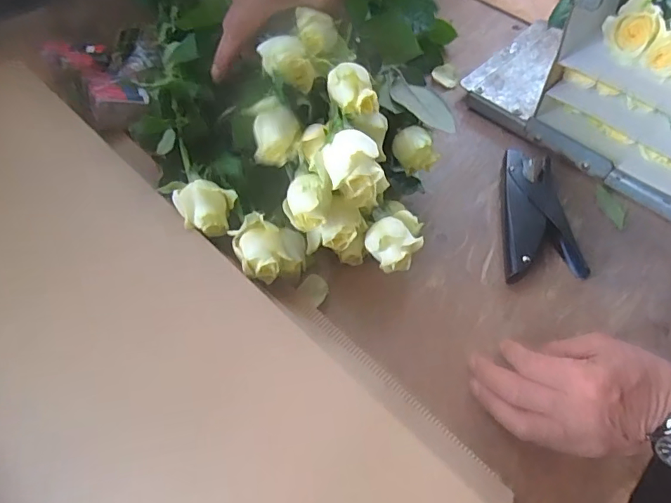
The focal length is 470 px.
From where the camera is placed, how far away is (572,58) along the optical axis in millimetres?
456

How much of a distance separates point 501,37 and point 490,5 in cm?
7.5

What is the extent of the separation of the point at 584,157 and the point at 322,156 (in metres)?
0.31

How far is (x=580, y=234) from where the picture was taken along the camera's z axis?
1.551 feet

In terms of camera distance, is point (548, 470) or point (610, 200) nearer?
point (548, 470)

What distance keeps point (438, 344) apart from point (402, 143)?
0.620 feet

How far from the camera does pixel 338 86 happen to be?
38.4 centimetres

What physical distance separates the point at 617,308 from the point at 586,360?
115 mm

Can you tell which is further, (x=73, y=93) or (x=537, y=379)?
(x=73, y=93)

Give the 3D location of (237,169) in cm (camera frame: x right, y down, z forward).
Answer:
(-9.0, -7.6, 44.4)

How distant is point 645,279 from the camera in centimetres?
43.4

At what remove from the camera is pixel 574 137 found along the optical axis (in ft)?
1.66

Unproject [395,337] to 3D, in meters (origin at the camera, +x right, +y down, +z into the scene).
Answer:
(0.054, 0.076, 0.418)

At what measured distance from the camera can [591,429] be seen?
1.072ft

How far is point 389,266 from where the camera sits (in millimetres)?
416

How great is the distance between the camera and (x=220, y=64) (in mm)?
426

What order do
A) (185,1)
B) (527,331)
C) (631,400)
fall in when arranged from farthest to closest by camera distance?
(185,1) > (527,331) > (631,400)

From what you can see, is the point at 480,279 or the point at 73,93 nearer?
the point at 480,279

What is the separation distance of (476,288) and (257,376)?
22.0 cm

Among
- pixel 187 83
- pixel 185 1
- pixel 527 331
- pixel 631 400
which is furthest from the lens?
pixel 185 1

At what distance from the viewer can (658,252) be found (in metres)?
0.45

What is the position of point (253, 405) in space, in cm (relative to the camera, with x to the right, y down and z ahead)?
(-7.0, 13.3, 41.5)

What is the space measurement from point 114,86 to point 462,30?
1.538 ft
